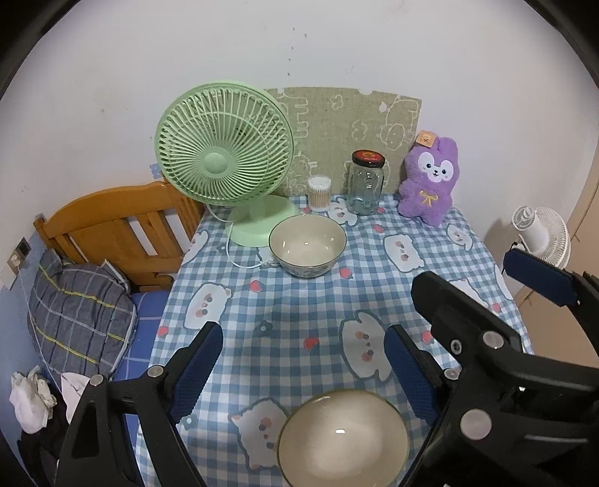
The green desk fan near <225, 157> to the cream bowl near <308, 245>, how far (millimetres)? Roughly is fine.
approx. 214mm
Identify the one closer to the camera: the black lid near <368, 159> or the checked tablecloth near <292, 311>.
the checked tablecloth
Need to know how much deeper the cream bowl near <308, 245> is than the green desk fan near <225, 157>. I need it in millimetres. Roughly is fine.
approx. 142mm
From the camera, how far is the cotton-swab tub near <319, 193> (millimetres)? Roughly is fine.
approx. 495mm
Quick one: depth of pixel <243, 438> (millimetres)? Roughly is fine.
approx. 230mm
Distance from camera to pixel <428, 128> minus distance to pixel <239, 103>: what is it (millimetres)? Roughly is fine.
approx. 203mm
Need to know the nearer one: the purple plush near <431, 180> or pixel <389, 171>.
the purple plush near <431, 180>
